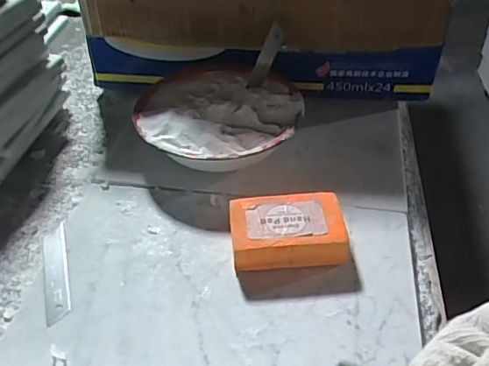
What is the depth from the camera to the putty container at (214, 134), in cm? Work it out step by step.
Opposite edges: (131, 116), (303, 116)
Actual span across the line of sight ≈ 17.9 cm
Span in the image = 303 − 131 = 172 px
Focal length ≈ 510 px
Distance = focal length × actual span / span in the image = 510 × 17.9 / 172 = 53.1 cm
